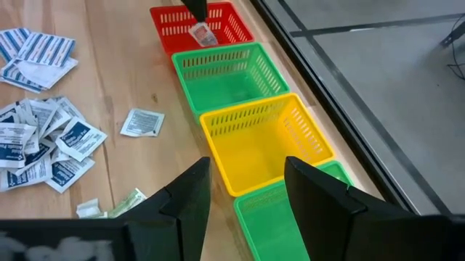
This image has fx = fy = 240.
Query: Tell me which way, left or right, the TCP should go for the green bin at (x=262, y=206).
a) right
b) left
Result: a) right
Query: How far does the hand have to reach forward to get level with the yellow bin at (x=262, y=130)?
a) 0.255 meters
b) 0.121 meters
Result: a) 0.255 meters
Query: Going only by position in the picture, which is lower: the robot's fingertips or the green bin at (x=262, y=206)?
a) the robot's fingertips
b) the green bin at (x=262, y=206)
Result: b) the green bin at (x=262, y=206)
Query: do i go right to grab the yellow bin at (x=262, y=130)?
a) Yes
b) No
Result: a) Yes
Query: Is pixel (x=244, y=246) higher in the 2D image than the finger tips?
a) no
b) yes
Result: a) no
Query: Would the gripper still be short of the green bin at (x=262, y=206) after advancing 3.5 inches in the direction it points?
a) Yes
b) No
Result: a) Yes
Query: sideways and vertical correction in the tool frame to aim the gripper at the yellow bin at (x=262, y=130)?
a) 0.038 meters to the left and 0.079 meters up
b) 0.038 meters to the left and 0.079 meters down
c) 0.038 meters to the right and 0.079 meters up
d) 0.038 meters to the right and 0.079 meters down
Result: d) 0.038 meters to the right and 0.079 meters down
